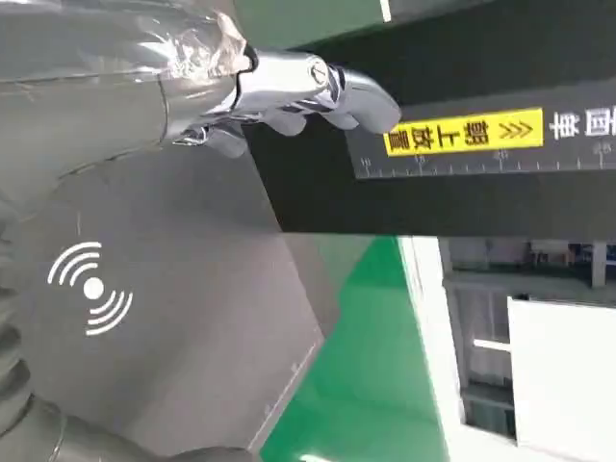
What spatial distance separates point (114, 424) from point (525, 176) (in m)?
0.282

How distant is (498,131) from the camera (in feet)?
0.758

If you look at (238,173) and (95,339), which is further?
(238,173)

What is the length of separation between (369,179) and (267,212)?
0.342 ft

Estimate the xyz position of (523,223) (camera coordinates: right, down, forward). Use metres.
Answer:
(0.131, -0.004, 0.254)

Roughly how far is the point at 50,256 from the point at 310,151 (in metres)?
0.180

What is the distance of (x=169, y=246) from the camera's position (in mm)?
273

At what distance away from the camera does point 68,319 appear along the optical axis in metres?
0.217

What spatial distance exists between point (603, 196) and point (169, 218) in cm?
25.5

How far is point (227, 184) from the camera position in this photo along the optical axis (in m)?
0.318

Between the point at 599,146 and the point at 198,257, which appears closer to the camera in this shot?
the point at 599,146

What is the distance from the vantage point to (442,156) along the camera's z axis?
0.256 metres

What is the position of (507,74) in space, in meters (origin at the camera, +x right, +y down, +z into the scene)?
(0.103, -0.081, 0.213)

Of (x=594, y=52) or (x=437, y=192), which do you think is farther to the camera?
(x=437, y=192)

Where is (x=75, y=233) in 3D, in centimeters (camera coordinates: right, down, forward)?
(-12.6, 0.1, 21.9)

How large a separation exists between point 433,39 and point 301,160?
12.6 centimetres

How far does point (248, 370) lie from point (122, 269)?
15.1cm

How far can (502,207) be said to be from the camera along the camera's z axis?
25.4 cm

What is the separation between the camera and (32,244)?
20.1cm

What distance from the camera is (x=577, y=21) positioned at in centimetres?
18.8

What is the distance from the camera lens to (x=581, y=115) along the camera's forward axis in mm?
207
